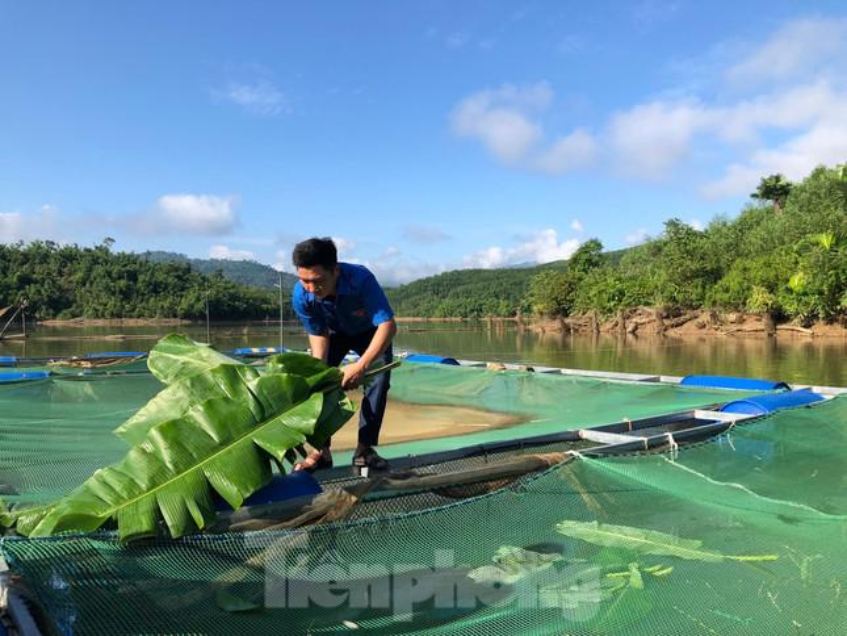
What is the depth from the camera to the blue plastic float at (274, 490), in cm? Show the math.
Edges: (213, 501), (318, 480)
Real span parallel to the image plane ≈ 35.4 cm
Span in pixels = √((318 − 213)² + (501 − 480)²) = 107 px
Focal length ≈ 640 px
Depth = focal length × real span / span in pixels = 640 × 35.4 / 107 = 211.7 cm
